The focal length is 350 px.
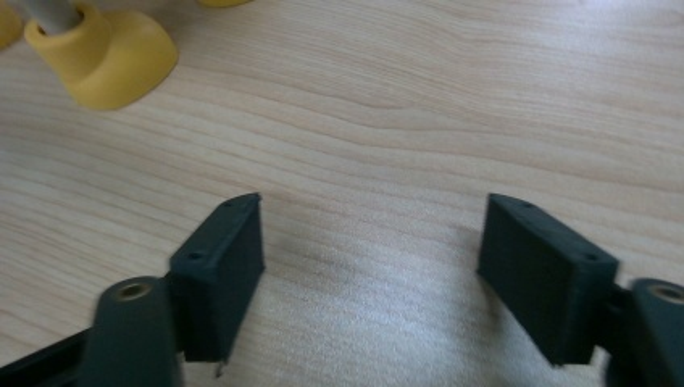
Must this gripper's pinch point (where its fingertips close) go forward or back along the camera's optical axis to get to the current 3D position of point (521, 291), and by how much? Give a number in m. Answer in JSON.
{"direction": "back", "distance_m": 0.038}

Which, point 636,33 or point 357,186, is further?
point 636,33

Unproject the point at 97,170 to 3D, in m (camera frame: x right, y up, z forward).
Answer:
(-0.089, 0.008, 0.126)

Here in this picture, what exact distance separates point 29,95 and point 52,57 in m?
0.041

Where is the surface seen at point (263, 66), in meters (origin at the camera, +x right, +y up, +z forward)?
(-0.033, 0.054, 0.150)

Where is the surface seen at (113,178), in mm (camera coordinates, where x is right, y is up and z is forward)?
(-81, 5, 125)

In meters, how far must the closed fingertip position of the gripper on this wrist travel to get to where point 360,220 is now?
0.004

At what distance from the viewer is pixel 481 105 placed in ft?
0.445

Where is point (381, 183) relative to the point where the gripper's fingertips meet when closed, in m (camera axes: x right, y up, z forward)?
(0.005, 0.010, 0.008)

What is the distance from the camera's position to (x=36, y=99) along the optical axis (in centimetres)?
14.5

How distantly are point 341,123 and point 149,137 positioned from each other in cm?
7.3

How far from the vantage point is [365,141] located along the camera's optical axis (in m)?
0.129

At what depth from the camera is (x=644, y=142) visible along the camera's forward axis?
0.412 ft

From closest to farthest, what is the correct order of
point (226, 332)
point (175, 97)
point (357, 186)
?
point (226, 332) → point (357, 186) → point (175, 97)

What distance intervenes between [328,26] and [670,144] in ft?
0.467

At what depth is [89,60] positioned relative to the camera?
0.124 metres

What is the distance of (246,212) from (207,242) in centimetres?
1.4

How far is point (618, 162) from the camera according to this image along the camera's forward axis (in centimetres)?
12.2

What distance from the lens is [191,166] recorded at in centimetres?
12.6

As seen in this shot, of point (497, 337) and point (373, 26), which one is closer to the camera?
point (497, 337)

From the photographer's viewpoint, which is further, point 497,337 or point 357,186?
point 357,186

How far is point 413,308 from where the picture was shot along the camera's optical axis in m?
0.100

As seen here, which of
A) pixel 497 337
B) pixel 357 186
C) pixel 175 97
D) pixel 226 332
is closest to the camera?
pixel 226 332

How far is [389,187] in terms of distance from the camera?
0.392ft

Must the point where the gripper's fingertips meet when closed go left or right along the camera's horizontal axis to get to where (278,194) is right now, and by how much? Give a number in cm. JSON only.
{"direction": "left", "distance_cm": 3.0}
